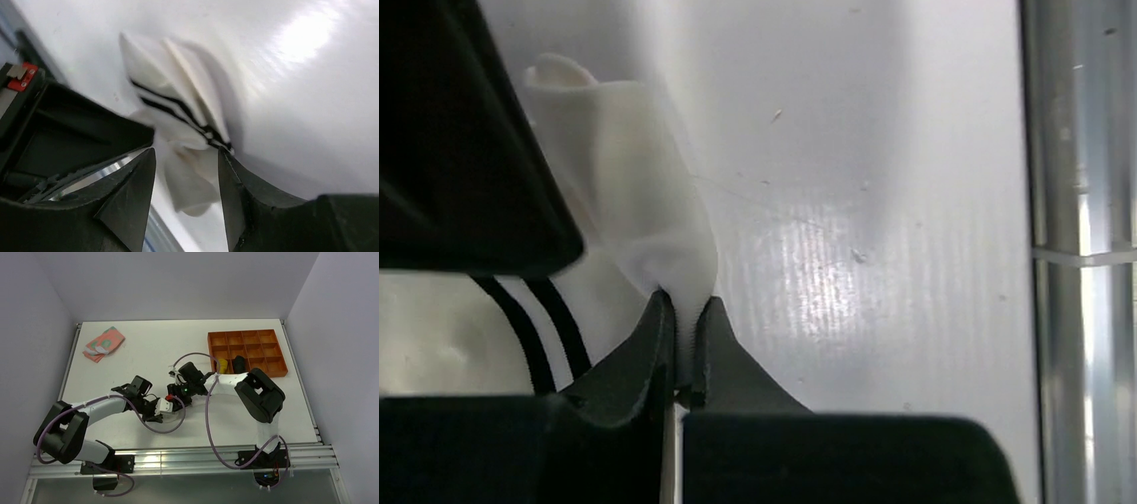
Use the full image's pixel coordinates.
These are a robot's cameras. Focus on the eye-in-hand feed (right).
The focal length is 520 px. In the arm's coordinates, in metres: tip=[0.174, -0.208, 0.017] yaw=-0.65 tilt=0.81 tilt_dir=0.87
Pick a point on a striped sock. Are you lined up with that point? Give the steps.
Striped sock: pixel (635, 201)
Where the gripper would land if lowered vertically: (693, 299)
Error right in the image ~ -0.016 m
Error up in the image ~ 0.029 m
Image right, in the arm's axes = (cos(yaw), sin(yaw)) = (cos(-0.65), sin(-0.65)) = (0.796, -0.605)
Image up, in the arm's axes = (-sin(yaw), cos(yaw)) = (0.605, 0.796)
Move = error right * image right + error up * image up = -0.016 * (0.796, -0.605) + 0.029 * (0.605, 0.796) = (0.005, 0.033) m
Goal = tip + move = (0.174, -0.208) + (0.005, 0.033) = (0.179, -0.175) m
Distance to move = sqrt(0.005**2 + 0.033**2) = 0.033 m
Lined up (within 0.02 m)? 0.033 >= 0.02, so no
